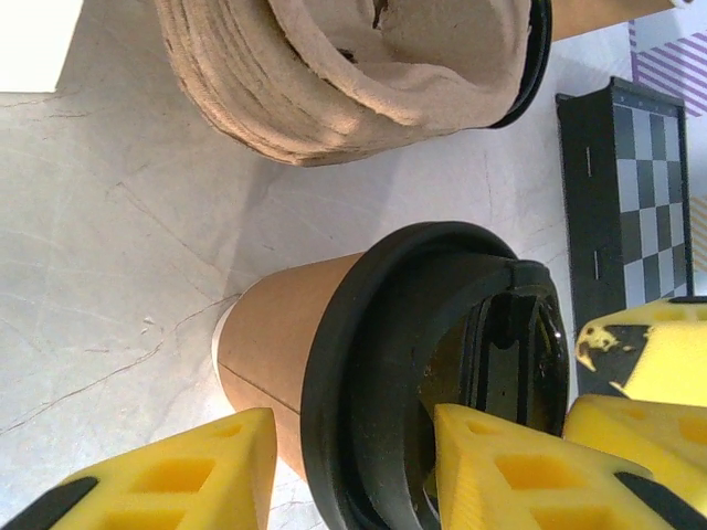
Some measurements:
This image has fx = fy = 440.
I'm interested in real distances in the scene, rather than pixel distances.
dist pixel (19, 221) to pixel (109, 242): 2.5 centimeters
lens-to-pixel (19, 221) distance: 12.9 centimeters
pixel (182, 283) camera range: 15.9 centimeters
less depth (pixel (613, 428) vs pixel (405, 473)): pixel (405, 473)
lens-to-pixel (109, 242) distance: 14.4 centimeters
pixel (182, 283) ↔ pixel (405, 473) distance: 11.0 centimeters
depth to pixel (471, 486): 6.4 centimeters
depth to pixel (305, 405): 8.7 centimeters
